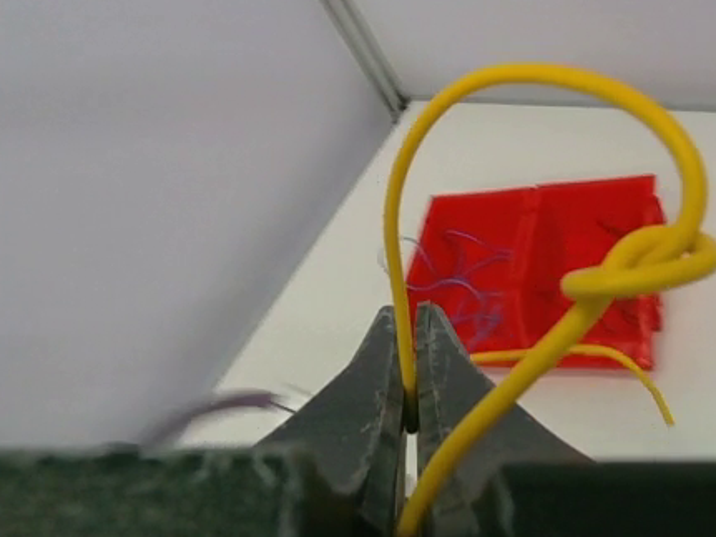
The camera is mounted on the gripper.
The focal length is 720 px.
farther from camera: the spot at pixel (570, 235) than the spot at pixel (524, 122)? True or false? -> False.
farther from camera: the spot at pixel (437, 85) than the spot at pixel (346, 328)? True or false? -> True.
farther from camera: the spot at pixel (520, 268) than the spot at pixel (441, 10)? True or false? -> False.
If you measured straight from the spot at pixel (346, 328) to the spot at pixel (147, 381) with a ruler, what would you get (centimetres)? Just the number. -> 24.3
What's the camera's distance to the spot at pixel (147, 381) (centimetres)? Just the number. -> 86.7
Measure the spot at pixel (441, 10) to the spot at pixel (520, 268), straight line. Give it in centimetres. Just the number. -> 40.6
